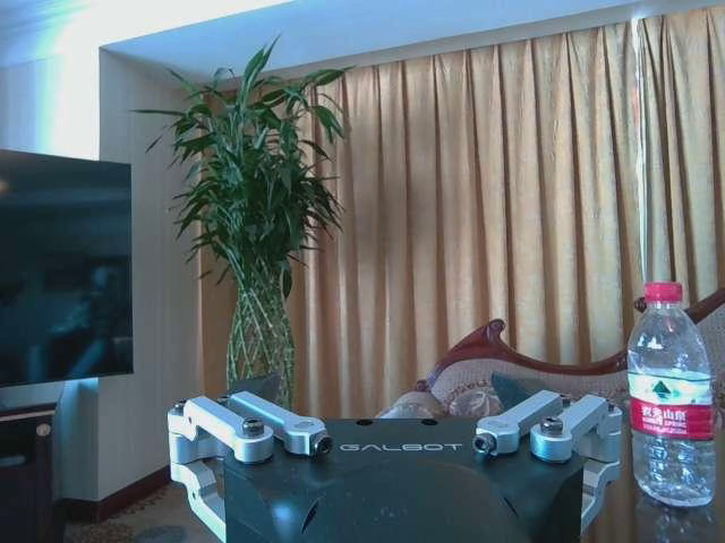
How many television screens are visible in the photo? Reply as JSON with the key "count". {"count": 1}
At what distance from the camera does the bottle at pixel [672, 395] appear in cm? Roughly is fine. Around 41cm.
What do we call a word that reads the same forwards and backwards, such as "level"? A word that reads the same in both directions is called a palindrome.
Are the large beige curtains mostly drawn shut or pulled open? Mostly drawn shut
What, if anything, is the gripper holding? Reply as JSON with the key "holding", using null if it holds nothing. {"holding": null}
